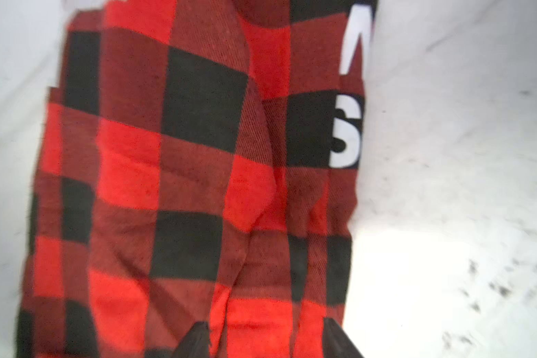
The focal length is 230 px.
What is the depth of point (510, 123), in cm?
13.3
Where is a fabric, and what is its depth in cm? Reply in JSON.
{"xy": [194, 205], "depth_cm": 12.9}
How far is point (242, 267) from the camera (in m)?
0.143
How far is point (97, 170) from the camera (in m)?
0.132
